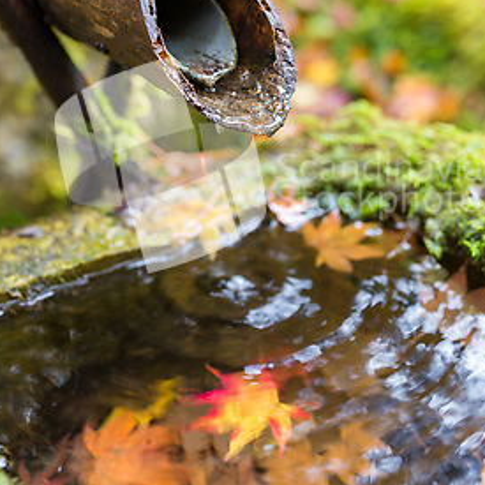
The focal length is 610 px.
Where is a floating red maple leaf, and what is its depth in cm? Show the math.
Location: (247, 410)
Edge pixels: (191, 402), (305, 417)
Span in the image = √((305 - 191)² + (417 - 402)²) = 115 px
Physical span ≈ 5.7 cm
Distance from the camera = focal length × physical span / span in the image = 610 × 5.7 / 115 = 30.2 cm
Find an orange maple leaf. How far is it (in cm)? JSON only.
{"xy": [131, 462], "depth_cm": 28.0}
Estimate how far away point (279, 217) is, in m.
0.401
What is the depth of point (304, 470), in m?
0.282
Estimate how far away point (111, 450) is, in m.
0.285
